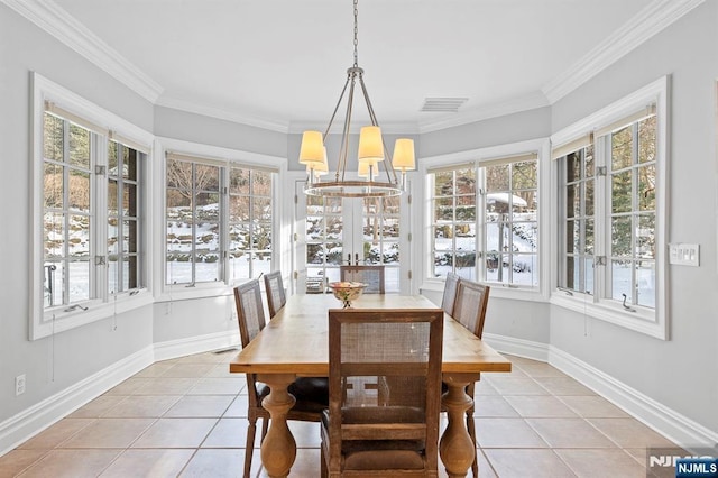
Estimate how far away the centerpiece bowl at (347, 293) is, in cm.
276.8
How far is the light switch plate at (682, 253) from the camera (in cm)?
268.4
